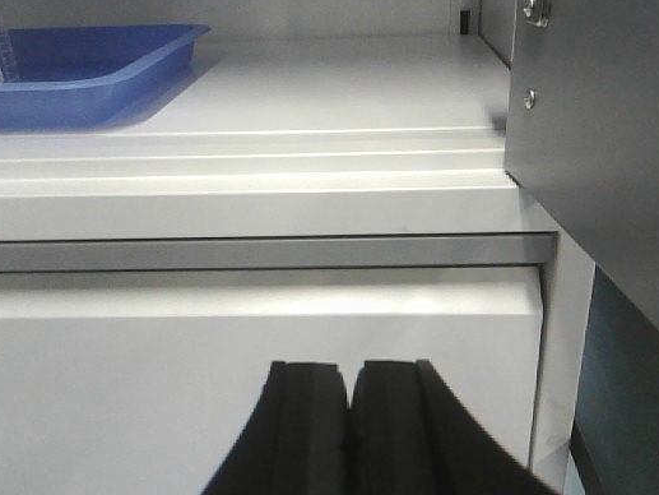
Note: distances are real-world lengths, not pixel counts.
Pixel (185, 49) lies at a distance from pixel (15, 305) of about 276 mm.
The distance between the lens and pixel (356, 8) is 689 mm.
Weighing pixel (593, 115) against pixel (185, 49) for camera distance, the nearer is pixel (593, 115).
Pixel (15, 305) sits 339 mm from the camera.
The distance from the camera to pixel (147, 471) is 381 mm.
